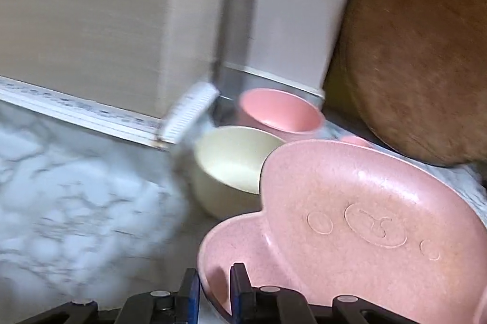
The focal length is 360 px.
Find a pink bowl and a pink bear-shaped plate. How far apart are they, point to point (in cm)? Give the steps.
Pink bowl: at (281, 110), depth ≈ 49.6 cm
Pink bear-shaped plate: at (371, 234), depth ≈ 22.5 cm
Offset across the image ≈ 14.3 cm
Depth offset = 49.6 − 22.5 = 27.1 cm
Straight-line distance = √(offset across the image² + depth offset²) = √(14.3² + 27.1²) = 30.6 cm
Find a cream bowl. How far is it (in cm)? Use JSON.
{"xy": [233, 167], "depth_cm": 41.3}
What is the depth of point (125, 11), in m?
0.286
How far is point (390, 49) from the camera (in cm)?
43.0
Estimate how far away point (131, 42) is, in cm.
30.5
